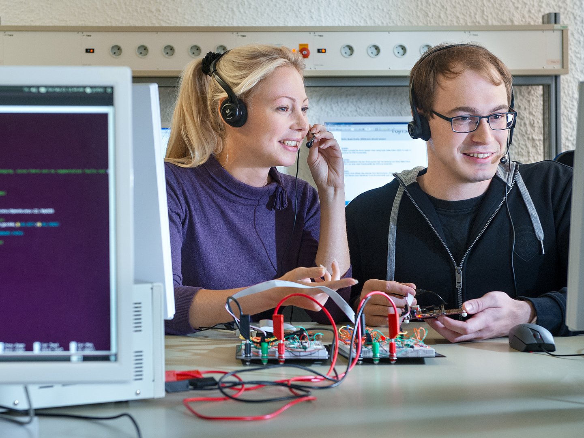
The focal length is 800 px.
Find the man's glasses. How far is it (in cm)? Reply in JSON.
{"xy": [475, 121], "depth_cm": 136.1}
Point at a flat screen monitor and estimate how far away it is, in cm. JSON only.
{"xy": [375, 150], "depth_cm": 202.3}
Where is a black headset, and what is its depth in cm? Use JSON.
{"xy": [422, 121], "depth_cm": 141.6}
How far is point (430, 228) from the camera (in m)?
1.416
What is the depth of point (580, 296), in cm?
91.9
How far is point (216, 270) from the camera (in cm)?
141.3
